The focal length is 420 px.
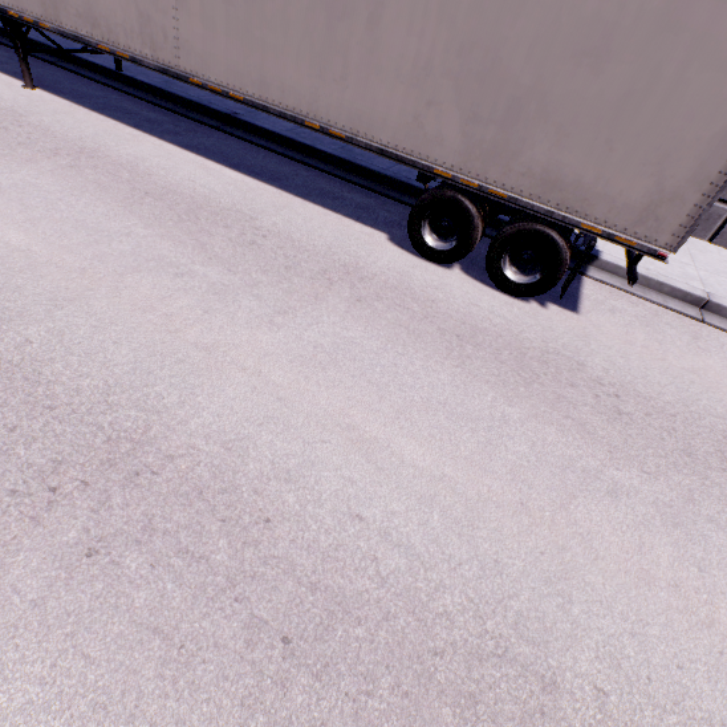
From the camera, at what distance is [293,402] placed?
3819 mm

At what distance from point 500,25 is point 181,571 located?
6.08 metres

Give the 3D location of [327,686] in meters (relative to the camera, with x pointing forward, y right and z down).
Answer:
(2.34, -0.21, 1.78)

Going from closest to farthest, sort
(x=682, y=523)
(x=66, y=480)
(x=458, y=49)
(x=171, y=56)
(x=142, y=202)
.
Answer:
(x=66, y=480) → (x=682, y=523) → (x=458, y=49) → (x=142, y=202) → (x=171, y=56)

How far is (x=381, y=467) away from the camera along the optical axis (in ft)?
11.5

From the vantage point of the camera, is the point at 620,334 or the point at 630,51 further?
the point at 620,334

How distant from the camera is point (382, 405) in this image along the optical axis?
4.06 metres

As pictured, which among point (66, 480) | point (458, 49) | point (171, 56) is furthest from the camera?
point (171, 56)

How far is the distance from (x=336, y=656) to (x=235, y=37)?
750 centimetres

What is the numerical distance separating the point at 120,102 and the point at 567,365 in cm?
1041

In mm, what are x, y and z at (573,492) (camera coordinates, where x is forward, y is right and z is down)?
(3799, 1841, 1137)

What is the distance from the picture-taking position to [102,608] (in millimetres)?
2352

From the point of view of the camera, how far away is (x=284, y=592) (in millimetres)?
2640

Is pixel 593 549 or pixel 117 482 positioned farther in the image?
pixel 593 549

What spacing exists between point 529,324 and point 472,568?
3.75 m

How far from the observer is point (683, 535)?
373cm

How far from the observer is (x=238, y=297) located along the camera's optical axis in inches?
189

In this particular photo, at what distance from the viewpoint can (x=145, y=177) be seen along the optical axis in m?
6.60

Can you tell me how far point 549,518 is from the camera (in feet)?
11.6

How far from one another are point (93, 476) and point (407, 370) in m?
2.94

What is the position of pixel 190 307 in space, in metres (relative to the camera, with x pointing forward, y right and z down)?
(4.48, -1.86, -0.60)

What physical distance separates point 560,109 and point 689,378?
12.5ft
